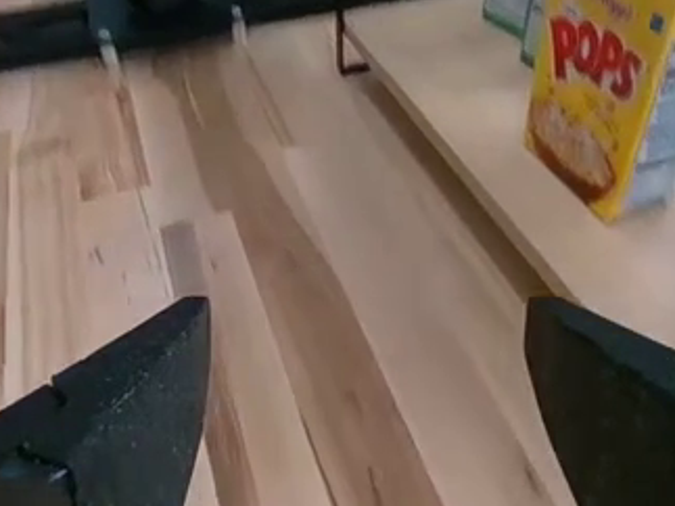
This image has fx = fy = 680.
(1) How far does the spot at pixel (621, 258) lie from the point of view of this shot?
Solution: I'd estimate 0.322 m.
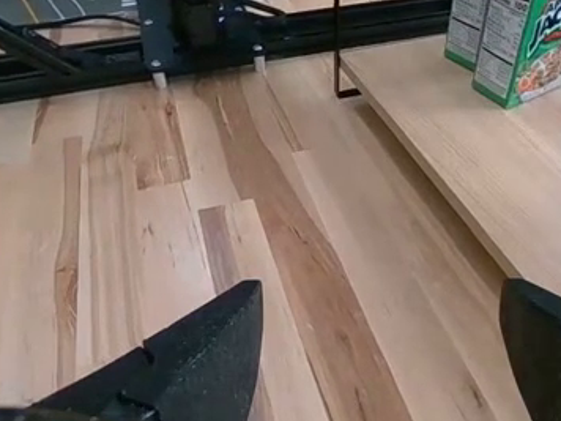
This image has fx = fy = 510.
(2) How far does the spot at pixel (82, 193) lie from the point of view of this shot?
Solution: I'd estimate 0.437 m.
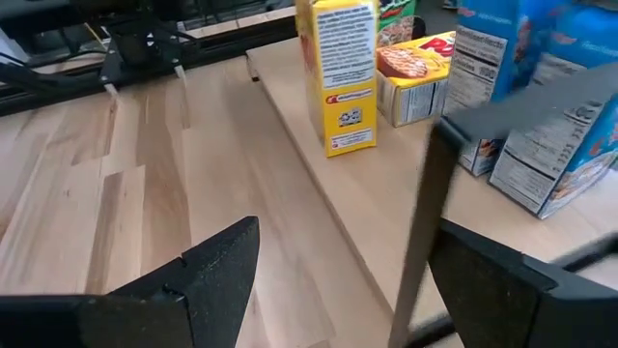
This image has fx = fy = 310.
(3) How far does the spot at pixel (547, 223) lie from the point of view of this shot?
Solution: I'd estimate 0.206 m.
